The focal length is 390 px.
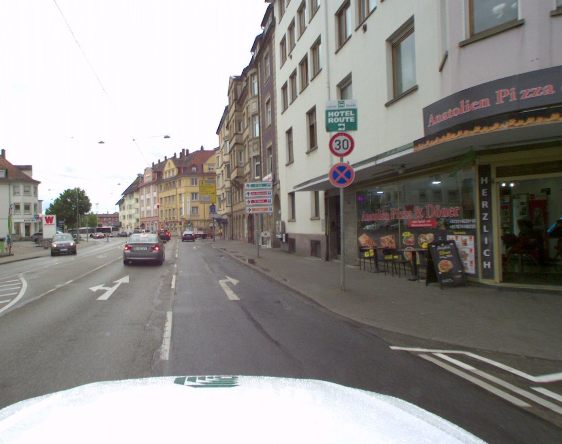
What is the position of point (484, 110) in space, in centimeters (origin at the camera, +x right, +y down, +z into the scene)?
(340, -191, 776)

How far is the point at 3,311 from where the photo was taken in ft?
21.4

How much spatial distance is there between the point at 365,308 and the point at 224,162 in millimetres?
43844

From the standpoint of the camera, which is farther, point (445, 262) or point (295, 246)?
point (295, 246)

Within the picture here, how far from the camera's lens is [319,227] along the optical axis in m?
18.8

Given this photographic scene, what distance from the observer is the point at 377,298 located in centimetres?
874

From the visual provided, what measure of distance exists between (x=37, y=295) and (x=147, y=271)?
5.48 meters

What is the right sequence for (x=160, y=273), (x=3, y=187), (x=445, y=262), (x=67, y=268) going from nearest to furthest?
1. (x=445, y=262)
2. (x=160, y=273)
3. (x=67, y=268)
4. (x=3, y=187)

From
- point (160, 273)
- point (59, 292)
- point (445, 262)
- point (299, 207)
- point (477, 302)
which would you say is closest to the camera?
point (477, 302)

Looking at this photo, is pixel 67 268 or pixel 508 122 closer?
pixel 508 122

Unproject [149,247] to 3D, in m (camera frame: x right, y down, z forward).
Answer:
(-5.59, 1.09, 15.77)

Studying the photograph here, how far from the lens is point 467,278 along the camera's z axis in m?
9.69

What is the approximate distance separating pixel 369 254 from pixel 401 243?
1.88 m

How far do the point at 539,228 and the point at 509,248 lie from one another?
796 mm

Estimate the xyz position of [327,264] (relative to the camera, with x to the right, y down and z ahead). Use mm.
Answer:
(1551, 1588, 15205)

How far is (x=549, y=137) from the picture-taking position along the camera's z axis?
8.37 metres

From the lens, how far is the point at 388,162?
35.5ft

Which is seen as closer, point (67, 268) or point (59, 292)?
point (59, 292)

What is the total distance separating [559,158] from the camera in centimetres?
877

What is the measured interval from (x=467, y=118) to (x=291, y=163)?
15284 millimetres

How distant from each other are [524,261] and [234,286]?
8.06 m

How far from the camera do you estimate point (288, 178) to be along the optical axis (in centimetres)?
2358

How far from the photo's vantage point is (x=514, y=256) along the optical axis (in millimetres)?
13976
